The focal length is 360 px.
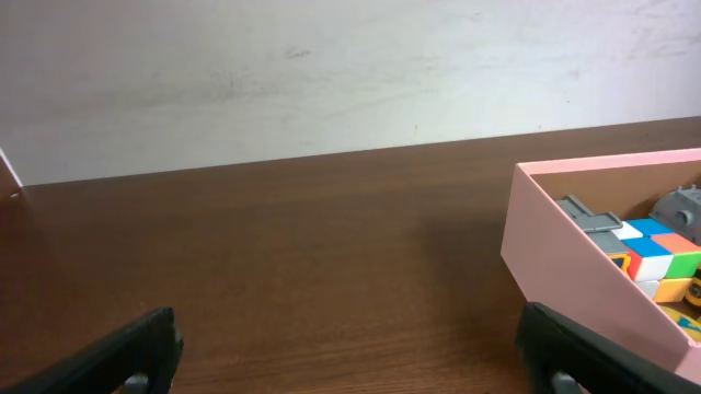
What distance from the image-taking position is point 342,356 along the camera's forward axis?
0.277 metres

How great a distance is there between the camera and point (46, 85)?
54.4 centimetres

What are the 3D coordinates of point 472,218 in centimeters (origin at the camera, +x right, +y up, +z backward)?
(14.3, -2.4, -42.0)

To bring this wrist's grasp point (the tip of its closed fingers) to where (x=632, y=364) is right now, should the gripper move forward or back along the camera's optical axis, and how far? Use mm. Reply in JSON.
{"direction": "back", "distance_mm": 34}

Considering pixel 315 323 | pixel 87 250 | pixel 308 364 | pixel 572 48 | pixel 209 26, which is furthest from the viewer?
pixel 572 48

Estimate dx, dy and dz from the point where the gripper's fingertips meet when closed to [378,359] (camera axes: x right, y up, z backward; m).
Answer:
(0.022, -0.091, -0.177)

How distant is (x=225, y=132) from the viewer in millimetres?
595

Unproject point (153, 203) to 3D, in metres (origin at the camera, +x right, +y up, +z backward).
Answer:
(-0.293, -0.007, -0.526)

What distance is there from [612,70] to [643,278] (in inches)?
18.09

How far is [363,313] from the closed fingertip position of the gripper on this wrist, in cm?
22.8

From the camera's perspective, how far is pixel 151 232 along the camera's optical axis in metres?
0.455

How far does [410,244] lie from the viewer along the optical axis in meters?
0.390

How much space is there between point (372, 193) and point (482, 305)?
0.741 feet

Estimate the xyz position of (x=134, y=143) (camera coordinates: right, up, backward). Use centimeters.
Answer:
(-36.5, 9.1, -59.4)

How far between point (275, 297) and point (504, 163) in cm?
39.0

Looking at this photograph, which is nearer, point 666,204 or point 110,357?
point 110,357

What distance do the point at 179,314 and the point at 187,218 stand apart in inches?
7.02

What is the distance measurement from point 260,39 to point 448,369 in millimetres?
498

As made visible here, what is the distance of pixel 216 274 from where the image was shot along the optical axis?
1.228 feet

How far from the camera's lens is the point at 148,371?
82 mm

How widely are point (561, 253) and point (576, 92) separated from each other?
0.470 meters

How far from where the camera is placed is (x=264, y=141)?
60.6 cm

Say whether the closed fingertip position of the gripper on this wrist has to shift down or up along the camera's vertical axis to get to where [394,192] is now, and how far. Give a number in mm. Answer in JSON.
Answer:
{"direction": "up", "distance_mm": 42}

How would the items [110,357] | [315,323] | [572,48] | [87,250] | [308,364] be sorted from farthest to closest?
[572,48], [87,250], [315,323], [308,364], [110,357]

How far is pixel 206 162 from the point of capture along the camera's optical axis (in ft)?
2.026

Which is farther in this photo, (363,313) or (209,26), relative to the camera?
(209,26)
